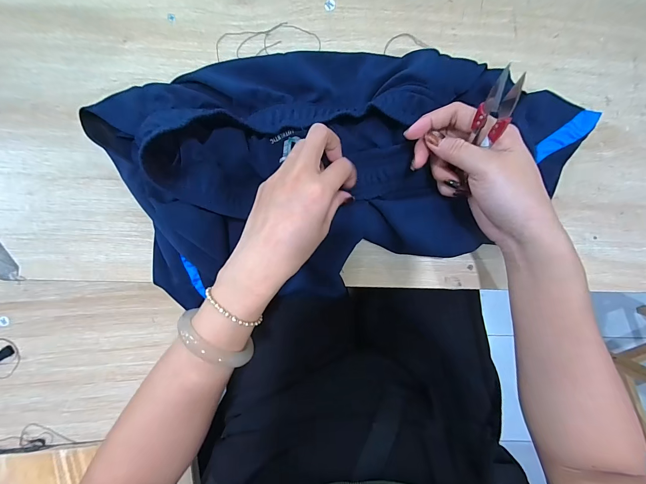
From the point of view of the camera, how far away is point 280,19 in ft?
1.067

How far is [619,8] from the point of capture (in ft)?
1.069

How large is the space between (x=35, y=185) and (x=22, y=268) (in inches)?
3.65

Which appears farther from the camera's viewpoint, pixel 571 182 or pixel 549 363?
pixel 571 182

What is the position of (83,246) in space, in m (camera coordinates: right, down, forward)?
(-0.262, 0.005, 0.337)

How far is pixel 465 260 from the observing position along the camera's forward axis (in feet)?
1.120

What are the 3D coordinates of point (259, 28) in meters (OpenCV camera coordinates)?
(-0.067, -0.226, 0.326)

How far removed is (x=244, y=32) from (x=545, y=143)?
334 mm

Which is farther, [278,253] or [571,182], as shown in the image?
[571,182]

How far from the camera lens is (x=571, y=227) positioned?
13.42 inches

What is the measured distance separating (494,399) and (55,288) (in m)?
0.573

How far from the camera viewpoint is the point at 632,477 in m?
0.250

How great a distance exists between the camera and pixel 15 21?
321 mm

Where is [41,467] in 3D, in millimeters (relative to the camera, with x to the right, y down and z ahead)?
(-344, 276, 376)

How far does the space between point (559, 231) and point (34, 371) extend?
0.591m

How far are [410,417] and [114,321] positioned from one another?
36.5 centimetres

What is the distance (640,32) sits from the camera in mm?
326

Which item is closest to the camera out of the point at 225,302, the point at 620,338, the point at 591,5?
the point at 225,302

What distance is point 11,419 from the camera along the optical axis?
0.386m

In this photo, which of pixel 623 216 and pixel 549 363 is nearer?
pixel 549 363

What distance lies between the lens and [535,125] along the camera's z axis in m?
0.311

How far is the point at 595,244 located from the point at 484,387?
0.212 m

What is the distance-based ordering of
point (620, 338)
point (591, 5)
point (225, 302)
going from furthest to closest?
1. point (620, 338)
2. point (591, 5)
3. point (225, 302)
